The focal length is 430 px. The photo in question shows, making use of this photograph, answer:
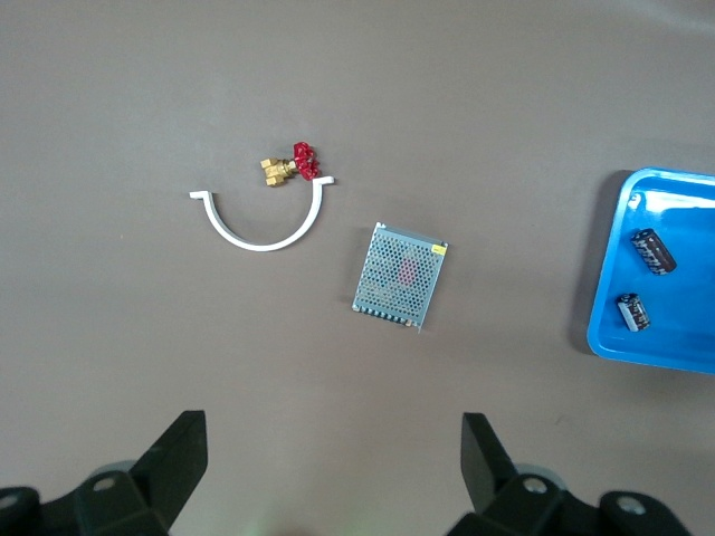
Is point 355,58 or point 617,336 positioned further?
point 617,336

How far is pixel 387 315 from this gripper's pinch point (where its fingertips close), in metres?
0.442

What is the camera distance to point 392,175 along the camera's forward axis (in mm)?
601

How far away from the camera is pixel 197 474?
0.144 m

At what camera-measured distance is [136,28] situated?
0.583 meters

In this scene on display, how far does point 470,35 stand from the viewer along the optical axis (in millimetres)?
569

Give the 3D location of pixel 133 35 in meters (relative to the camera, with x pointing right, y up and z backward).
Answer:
(-0.310, 0.324, -0.584)

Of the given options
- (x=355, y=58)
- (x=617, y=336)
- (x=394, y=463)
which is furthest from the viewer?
(x=394, y=463)

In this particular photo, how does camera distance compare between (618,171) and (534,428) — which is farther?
(534,428)

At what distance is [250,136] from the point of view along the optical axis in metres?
0.600

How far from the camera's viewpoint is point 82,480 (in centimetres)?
69.0

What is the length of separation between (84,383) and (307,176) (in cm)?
47.5

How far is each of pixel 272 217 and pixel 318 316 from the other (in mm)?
159

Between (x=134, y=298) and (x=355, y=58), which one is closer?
(x=355, y=58)

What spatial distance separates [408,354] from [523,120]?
14.36 inches

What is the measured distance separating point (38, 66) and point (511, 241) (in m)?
0.701

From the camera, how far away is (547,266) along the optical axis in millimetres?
613

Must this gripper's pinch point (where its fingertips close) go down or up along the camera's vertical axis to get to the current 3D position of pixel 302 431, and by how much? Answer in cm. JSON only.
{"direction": "down", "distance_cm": 18.2}

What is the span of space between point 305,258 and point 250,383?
0.690 ft

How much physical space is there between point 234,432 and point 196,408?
0.070 metres

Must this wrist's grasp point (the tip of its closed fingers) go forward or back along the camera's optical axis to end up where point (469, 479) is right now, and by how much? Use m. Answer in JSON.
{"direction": "back", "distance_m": 0.027}

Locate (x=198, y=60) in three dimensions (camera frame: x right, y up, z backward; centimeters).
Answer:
(-22.2, 28.9, -58.7)

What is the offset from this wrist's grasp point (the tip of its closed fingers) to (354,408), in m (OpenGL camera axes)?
(0.001, -0.143, -0.491)

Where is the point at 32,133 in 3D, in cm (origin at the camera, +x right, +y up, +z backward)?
(-46.5, 19.8, -60.9)

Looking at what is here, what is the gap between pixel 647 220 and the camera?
59.4 centimetres

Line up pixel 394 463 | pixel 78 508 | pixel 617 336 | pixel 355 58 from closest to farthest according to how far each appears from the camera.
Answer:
pixel 78 508
pixel 355 58
pixel 617 336
pixel 394 463

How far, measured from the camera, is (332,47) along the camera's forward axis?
578mm
